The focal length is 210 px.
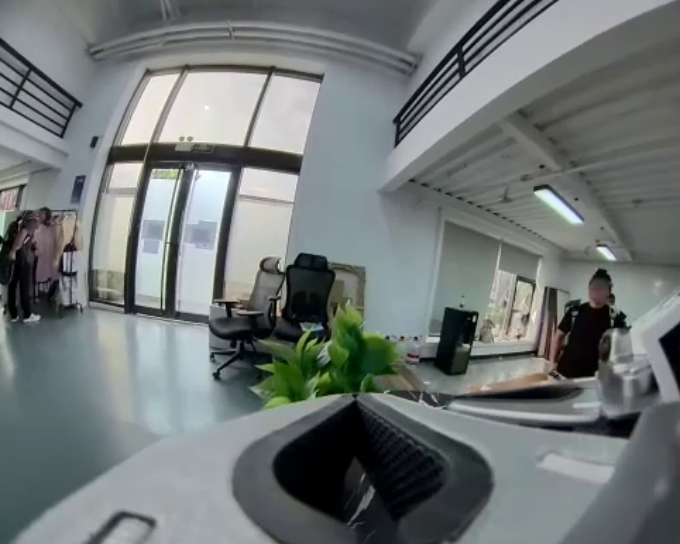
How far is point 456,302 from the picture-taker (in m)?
3.557

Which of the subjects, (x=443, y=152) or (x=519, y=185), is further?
(x=519, y=185)

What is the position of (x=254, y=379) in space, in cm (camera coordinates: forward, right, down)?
(178.3, -81.6, 99.4)

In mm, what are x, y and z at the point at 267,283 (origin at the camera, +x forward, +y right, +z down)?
(2185, -762, 118)

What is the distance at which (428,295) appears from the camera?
3381mm

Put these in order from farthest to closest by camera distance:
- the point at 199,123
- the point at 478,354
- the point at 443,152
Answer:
the point at 478,354
the point at 199,123
the point at 443,152

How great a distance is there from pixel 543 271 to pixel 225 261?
675.2 centimetres

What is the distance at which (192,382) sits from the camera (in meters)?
1.537

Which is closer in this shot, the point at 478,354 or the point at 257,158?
the point at 257,158

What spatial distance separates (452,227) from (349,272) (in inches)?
82.61

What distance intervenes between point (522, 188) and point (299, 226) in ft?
10.475

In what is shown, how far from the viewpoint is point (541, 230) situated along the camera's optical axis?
345.5cm

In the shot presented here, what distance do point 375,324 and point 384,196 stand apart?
198.6cm

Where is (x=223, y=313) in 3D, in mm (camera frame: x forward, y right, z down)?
(2222, -1313, 446)

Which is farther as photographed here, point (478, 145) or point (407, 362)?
point (407, 362)

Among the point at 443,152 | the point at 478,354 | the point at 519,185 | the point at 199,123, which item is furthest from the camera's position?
the point at 478,354

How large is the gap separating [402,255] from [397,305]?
0.789 m

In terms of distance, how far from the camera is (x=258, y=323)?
198.2 cm

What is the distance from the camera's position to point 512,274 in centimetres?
385.6

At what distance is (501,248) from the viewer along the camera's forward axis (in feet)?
12.360

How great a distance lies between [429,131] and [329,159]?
158.7 centimetres

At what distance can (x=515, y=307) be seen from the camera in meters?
3.907

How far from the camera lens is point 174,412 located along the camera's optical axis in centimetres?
113.9
